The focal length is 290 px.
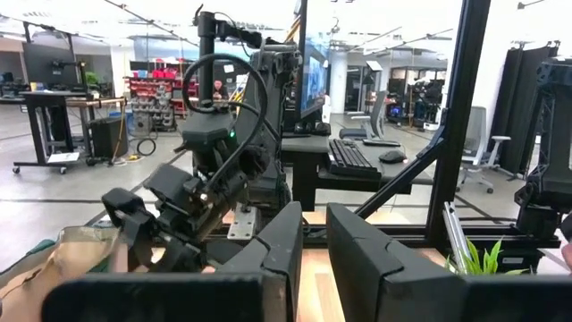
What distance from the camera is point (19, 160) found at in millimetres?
3772

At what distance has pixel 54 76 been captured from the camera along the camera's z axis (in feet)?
12.03

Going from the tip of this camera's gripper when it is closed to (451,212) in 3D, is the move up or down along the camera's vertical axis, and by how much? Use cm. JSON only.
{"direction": "down", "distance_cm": 7.8}

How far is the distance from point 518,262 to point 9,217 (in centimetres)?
341.1

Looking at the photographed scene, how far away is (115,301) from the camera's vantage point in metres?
0.04

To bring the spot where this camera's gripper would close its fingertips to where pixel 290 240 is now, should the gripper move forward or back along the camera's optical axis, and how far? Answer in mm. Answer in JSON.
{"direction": "back", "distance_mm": 36}

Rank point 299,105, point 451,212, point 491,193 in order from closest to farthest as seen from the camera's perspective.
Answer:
point 451,212
point 299,105
point 491,193

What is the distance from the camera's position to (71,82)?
3804mm

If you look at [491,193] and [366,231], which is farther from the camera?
[491,193]

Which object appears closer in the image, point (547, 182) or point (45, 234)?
point (547, 182)

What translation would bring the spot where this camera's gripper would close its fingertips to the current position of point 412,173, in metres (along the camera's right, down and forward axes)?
(0.237, 0.000, 0.467)

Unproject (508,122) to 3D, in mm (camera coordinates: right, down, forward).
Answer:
(2773, -512, 3614)

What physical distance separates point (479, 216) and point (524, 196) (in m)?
2.40

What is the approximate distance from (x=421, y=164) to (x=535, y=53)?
402.0 cm

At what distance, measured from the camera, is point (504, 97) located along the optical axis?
3.59m

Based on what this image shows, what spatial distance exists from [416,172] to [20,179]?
13.905ft

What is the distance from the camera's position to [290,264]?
6.3cm

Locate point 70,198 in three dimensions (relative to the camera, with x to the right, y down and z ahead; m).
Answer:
(-2.170, 0.343, 2.847)

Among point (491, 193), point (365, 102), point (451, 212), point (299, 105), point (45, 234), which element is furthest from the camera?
point (365, 102)

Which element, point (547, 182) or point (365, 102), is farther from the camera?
point (365, 102)

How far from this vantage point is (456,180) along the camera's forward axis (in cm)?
56.4

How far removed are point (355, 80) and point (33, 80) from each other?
4272 mm

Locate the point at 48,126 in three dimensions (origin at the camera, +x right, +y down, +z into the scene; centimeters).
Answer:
(-304.1, -46.9, 363.0)

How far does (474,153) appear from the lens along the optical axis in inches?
132.82

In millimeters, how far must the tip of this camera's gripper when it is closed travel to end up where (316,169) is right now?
777

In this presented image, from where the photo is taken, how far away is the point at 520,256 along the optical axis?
602 mm

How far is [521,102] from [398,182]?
3958mm
